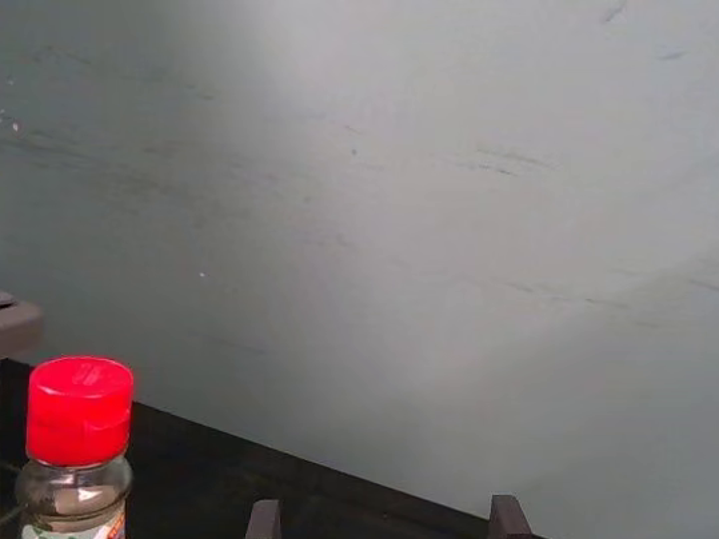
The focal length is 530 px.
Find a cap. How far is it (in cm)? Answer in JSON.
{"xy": [80, 396], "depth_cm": 14.9}
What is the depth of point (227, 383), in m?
0.774
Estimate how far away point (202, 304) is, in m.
0.750
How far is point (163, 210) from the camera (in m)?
0.726
